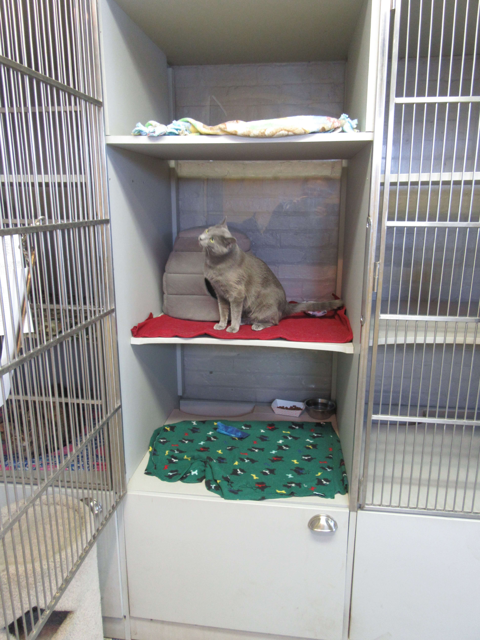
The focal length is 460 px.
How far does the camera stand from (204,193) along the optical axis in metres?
1.98

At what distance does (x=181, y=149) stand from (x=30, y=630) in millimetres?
1461

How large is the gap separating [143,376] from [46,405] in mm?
485

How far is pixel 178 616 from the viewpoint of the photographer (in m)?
1.54

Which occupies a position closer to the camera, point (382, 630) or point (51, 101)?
point (51, 101)

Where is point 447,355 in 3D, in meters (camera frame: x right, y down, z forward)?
(0.89, 0.15, 1.96)

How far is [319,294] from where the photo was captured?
200 centimetres

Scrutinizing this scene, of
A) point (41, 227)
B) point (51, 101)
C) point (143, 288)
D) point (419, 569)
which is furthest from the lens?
point (143, 288)

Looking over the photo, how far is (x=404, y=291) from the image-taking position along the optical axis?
75.8 inches

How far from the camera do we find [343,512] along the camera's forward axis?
4.64 ft

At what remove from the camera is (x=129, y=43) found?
4.80 ft

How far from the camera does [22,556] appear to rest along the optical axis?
1161mm

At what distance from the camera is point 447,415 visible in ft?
4.62

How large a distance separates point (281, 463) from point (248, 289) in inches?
25.4

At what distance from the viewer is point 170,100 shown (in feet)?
6.25

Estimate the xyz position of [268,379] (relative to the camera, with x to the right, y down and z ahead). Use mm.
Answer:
(129, 275, 2113)

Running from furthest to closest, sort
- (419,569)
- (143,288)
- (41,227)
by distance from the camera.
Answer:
(143,288) > (419,569) > (41,227)

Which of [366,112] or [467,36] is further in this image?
[467,36]

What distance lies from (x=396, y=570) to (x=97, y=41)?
5.87 feet

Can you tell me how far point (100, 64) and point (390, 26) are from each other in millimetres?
908

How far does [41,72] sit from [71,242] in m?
0.38

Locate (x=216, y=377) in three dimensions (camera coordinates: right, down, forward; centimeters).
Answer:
(-11, 27, 214)
